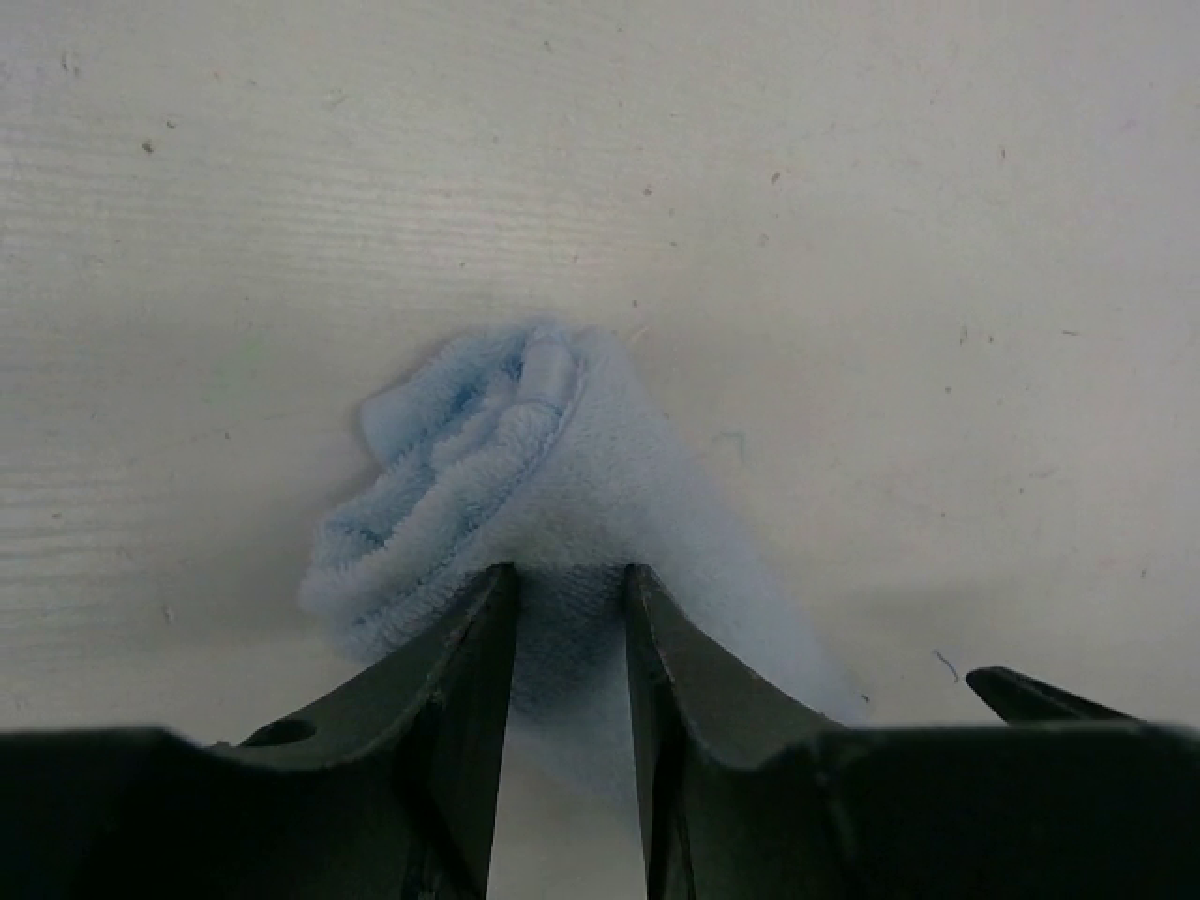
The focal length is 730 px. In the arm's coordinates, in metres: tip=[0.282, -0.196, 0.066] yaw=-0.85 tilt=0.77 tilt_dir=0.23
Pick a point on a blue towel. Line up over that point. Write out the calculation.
Blue towel: pixel (527, 450)
Going straight down, the gripper lands at: (571, 576)
Gap right in the image ~ -0.008 m
Gap up in the image ~ 0.027 m
Image right, in the arm's axes = (cos(yaw), sin(yaw)) = (cos(-0.85), sin(-0.85)) = (0.660, -0.751)
Image up, in the arm's axes = (-sin(yaw), cos(yaw)) = (0.751, 0.660)
Move = gap right * image right + gap up * image up = -0.008 * (0.660, -0.751) + 0.027 * (0.751, 0.660) = (0.015, 0.024) m
Goal = tip + move = (0.282, -0.196) + (0.015, 0.024) = (0.297, -0.172) m
Length of the move = sqrt(0.015**2 + 0.024**2) = 0.028 m
Lined up before moving (within 0.02 m)? 0.028 >= 0.02, so no
